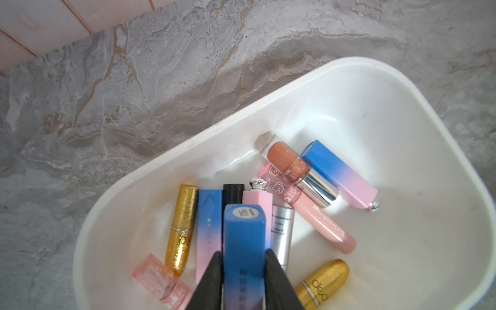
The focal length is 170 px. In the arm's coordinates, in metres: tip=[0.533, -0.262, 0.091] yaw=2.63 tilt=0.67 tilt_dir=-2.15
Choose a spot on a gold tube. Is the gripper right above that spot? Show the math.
Gold tube: pixel (182, 228)
Where the gripper would land: (243, 256)
Offset right in the picture ≈ -0.050 m
Offset up in the picture ≈ 0.005 m
Picture right, in the arm's axes = (cos(yaw), sin(yaw)) = (cos(2.63), sin(2.63)) = (-0.872, 0.490)
Picture up, in the arm's axes = (-sin(yaw), cos(yaw)) = (-0.490, -0.872)
Move = offset right * picture right + offset up * picture up = -0.050 * (-0.872, 0.490) + 0.005 * (-0.490, -0.872) = (0.041, -0.029) m
Goal = tip + move = (0.533, -0.262) + (0.041, -0.029) = (0.574, -0.291) m
Length of the move = sqrt(0.041^2 + (-0.029)^2) = 0.050 m
Lined up (within 0.02 m)? 0.050 >= 0.02, so no
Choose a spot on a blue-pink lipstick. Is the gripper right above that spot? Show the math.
Blue-pink lipstick: pixel (243, 228)
Where the gripper would land: (243, 256)
Offset right in the picture ≈ -0.002 m
Offset up in the picture ≈ 0.017 m
Picture right, in the arm's axes = (cos(yaw), sin(yaw)) = (cos(2.63), sin(2.63)) = (-0.872, 0.490)
Picture up, in the arm's axes = (-sin(yaw), cos(yaw)) = (-0.490, -0.872)
Move = offset right * picture right + offset up * picture up = -0.002 * (-0.872, 0.490) + 0.017 * (-0.490, -0.872) = (-0.007, -0.016) m
Goal = tip + move = (0.533, -0.262) + (-0.007, -0.016) = (0.526, -0.278) m
Length of the move = sqrt((-0.007)^2 + (-0.016)^2) = 0.017 m
Lined up (within 0.02 m)? 0.017 < 0.02, so yes
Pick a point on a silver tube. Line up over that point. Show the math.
Silver tube: pixel (283, 235)
Where the gripper would land: (243, 256)
Offset right in the picture ≈ 0.036 m
Offset up in the picture ≈ -0.001 m
Picture right, in the arm's axes = (cos(yaw), sin(yaw)) = (cos(2.63), sin(2.63)) = (-0.872, 0.490)
Picture up, in the arm's axes = (-sin(yaw), cos(yaw)) = (-0.490, -0.872)
Move = offset right * picture right + offset up * picture up = 0.036 * (-0.872, 0.490) + (-0.001) * (-0.490, -0.872) = (-0.031, 0.019) m
Goal = tip + move = (0.533, -0.262) + (-0.031, 0.019) = (0.502, -0.243) m
Length of the move = sqrt((-0.031)^2 + 0.019^2) = 0.036 m
Lined up before the move (within 0.02 m)? 0.036 >= 0.02, so no
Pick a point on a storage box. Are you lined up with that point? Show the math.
Storage box: pixel (376, 128)
Where the gripper would land: (243, 256)
Offset right in the picture ≈ 0.118 m
Offset up in the picture ≈ 0.084 m
Picture right, in the arm's axes = (cos(yaw), sin(yaw)) = (cos(2.63), sin(2.63)) = (-0.872, 0.490)
Picture up, in the arm's axes = (-sin(yaw), cos(yaw)) = (-0.490, -0.872)
Move = offset right * picture right + offset up * picture up = 0.118 * (-0.872, 0.490) + 0.084 * (-0.490, -0.872) = (-0.144, -0.015) m
Goal = tip + move = (0.533, -0.262) + (-0.144, -0.015) = (0.389, -0.277) m
Length of the move = sqrt((-0.144)^2 + (-0.015)^2) = 0.145 m
Lined up (within 0.02 m)? 0.145 >= 0.02, so no
